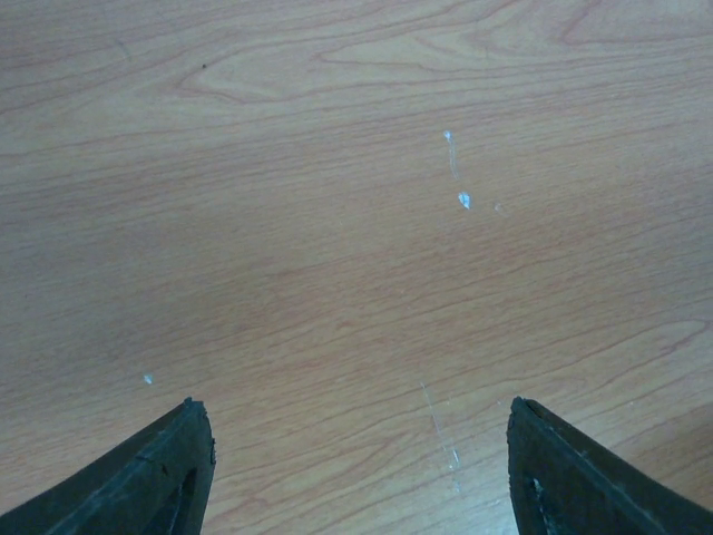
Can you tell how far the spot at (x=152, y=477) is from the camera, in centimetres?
7.0 cm.
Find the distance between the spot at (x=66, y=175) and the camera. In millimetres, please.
187 mm.
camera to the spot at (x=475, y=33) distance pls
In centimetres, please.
23.2 cm.
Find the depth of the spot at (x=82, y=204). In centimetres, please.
18.5 cm.
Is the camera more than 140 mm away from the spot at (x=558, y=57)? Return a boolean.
True
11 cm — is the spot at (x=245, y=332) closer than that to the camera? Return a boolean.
False
